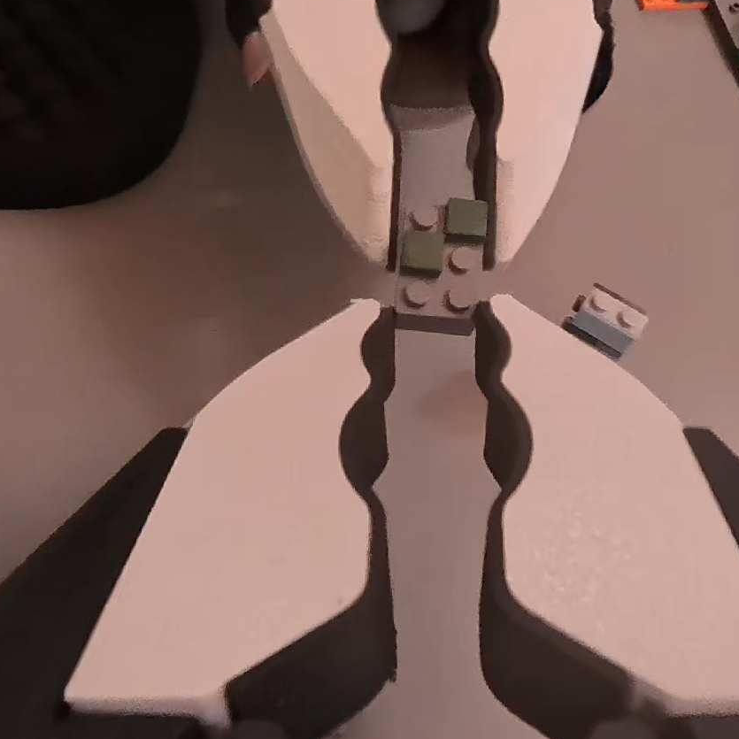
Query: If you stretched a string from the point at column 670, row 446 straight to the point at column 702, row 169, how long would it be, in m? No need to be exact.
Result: They're about 0.23 metres apart.
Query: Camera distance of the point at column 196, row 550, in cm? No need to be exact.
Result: Estimated at 8 centimetres.
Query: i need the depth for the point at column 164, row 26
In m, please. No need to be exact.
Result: That's 0.28 metres.
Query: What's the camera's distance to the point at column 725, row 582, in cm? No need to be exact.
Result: That's 7 centimetres.
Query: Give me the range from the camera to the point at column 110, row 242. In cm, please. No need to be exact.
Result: Maybe 26 centimetres.
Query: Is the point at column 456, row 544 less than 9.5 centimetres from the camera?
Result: no
